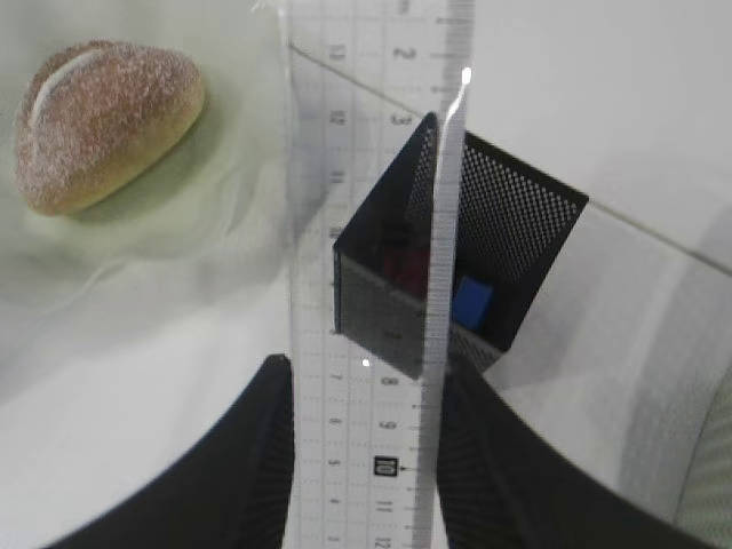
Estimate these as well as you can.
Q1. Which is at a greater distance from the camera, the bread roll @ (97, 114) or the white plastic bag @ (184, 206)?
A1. the white plastic bag

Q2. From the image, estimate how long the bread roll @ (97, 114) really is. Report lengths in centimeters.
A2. 10.4 centimeters

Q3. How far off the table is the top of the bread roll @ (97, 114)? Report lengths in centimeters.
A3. 6.7 centimeters

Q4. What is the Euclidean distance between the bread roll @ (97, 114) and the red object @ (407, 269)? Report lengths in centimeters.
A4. 23.1 centimeters

